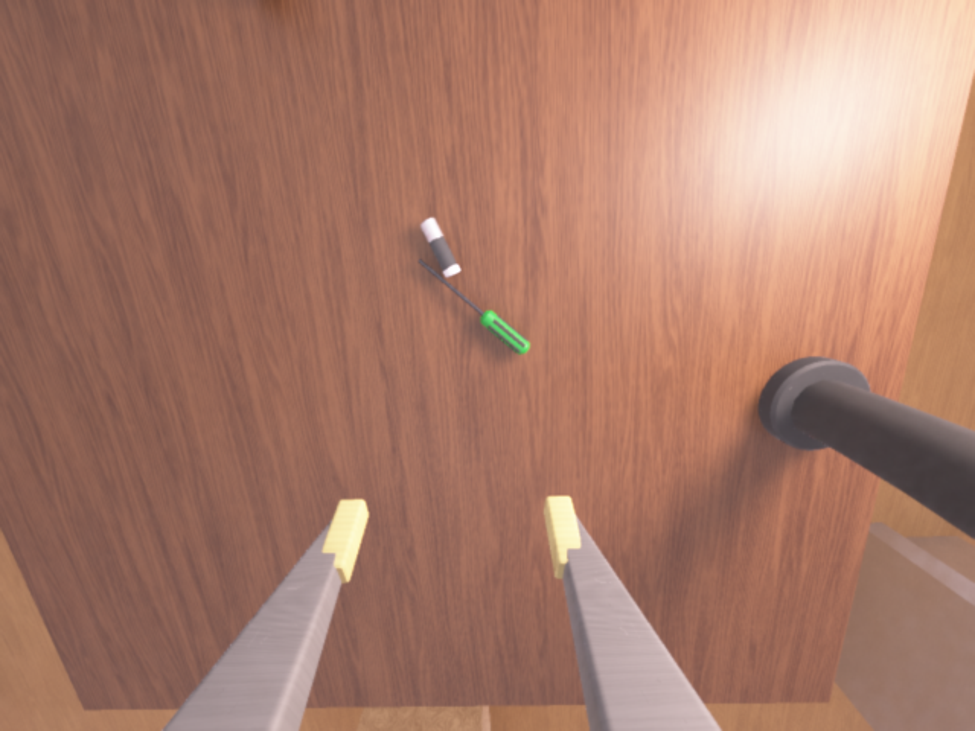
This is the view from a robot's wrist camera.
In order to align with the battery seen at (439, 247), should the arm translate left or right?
left
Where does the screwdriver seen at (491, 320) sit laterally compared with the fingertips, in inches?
right: 0.8
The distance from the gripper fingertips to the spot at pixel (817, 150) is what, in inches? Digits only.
16.0
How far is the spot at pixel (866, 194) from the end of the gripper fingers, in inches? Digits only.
16.8
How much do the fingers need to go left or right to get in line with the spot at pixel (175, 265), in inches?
left: 10.9
